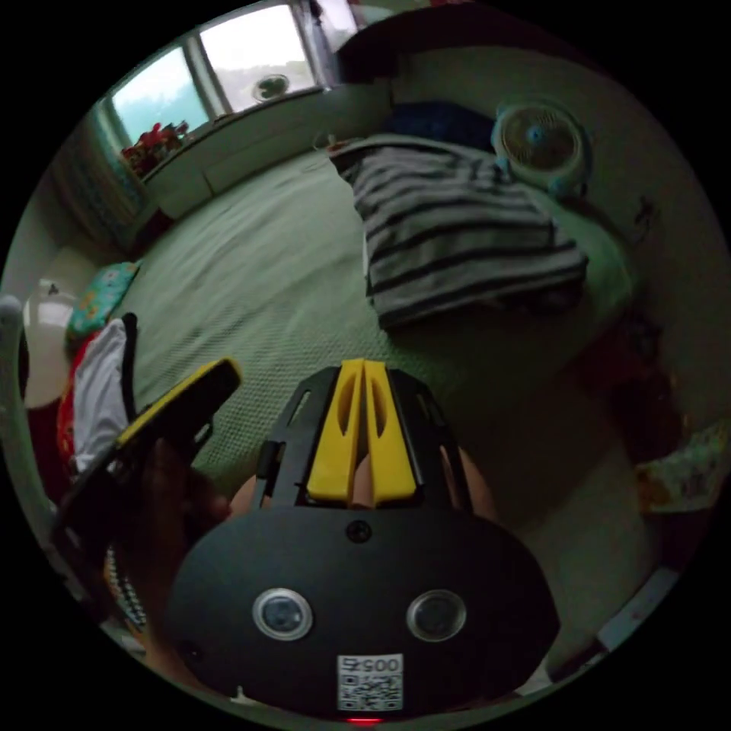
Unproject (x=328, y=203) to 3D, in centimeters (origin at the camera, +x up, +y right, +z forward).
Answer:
(41.8, -9.9, 43.6)

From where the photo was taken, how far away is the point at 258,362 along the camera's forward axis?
297mm

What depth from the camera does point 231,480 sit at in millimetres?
252

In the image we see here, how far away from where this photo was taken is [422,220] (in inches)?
8.44

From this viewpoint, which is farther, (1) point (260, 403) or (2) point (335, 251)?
(2) point (335, 251)

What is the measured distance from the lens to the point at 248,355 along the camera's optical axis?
0.307 metres

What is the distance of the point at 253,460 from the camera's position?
24.8 cm

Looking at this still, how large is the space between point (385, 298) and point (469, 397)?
0.151 m

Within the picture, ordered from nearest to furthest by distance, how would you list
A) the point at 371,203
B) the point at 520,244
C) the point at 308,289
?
the point at 520,244, the point at 371,203, the point at 308,289

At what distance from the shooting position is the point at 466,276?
20.6 cm

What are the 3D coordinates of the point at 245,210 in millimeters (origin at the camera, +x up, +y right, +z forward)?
(604, -462, 594)

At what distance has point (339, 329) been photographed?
284mm

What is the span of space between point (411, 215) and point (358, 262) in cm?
12.3

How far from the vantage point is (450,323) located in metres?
0.253

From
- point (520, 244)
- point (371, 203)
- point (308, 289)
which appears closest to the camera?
point (520, 244)

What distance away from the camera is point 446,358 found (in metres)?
0.243

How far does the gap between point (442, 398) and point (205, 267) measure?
2.158 ft

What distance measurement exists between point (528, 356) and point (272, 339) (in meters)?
0.364

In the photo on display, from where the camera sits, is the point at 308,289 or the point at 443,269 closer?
the point at 443,269

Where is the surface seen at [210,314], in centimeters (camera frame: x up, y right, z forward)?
(12.1, -33.6, 37.4)

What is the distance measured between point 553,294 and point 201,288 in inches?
27.49

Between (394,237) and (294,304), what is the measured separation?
18.5 centimetres

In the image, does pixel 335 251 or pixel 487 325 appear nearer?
pixel 487 325
